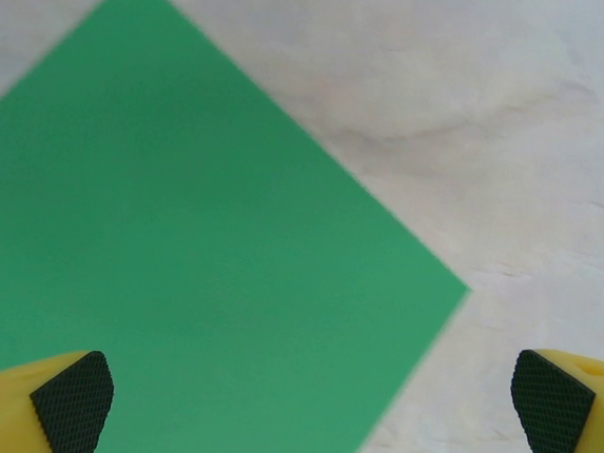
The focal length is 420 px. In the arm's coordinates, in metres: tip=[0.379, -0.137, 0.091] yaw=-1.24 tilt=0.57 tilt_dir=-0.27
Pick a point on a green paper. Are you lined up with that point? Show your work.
Green paper: pixel (167, 227)
Spot straight below the gripper: (245, 308)
Offset right in the image ≈ -0.029 m
Offset up in the image ≈ 0.031 m
Image right, in the arm's axes = (cos(yaw), sin(yaw)) = (cos(-1.24), sin(-1.24)) = (0.325, -0.946)
Image up, in the arm's axes = (-sin(yaw), cos(yaw)) = (0.946, 0.325)
Move = offset right · image right + offset up · image up = -0.029 · (0.325, -0.946) + 0.031 · (0.946, 0.325) = (0.020, 0.038) m
Goal = tip + move = (0.379, -0.137) + (0.020, 0.038) = (0.399, -0.099) m
Distance to move = √(0.020² + 0.038²) = 0.043 m
Lined up (within 0.02 m)? 0.043 ≥ 0.02, so no
